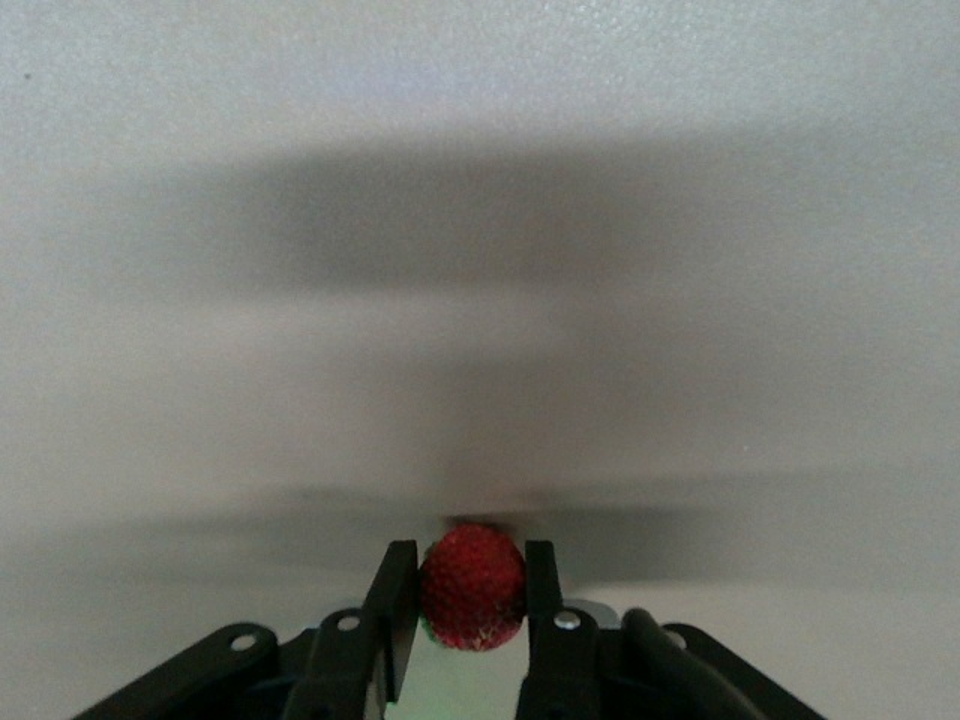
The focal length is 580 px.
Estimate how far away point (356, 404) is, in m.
0.147
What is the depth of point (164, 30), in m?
0.115
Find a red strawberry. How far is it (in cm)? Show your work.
Pixel: (474, 570)
Endpoints: (472, 524), (472, 650)
Span in the image = 650 - 524 = 126 px
Physical span: about 3.0 cm
Distance = focal length * physical span / span in the image = 580 * 3.0 / 126 = 13.8 cm
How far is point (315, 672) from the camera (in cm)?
9.6
